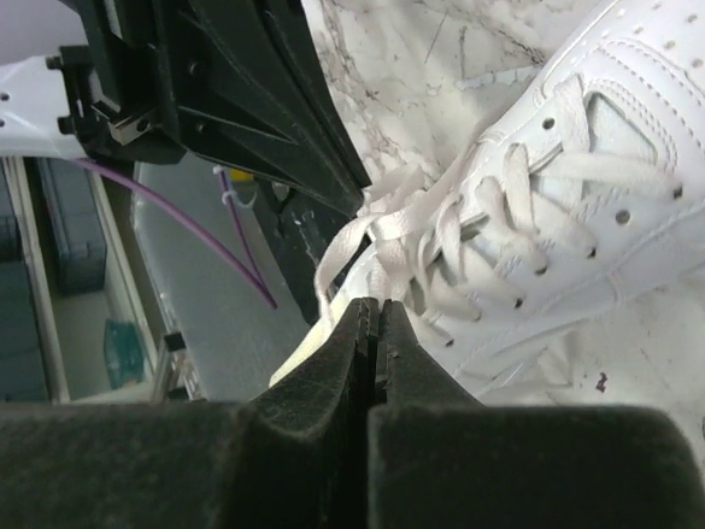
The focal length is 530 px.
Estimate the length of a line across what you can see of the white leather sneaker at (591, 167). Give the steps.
Real span ≈ 8.0 cm
Opposite edges: (539, 73), (657, 286)
Span in the image = √((657 − 539)² + (286 − 73)²) = 244 px
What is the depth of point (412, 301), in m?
0.168
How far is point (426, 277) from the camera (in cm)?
16.7
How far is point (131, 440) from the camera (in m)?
0.032
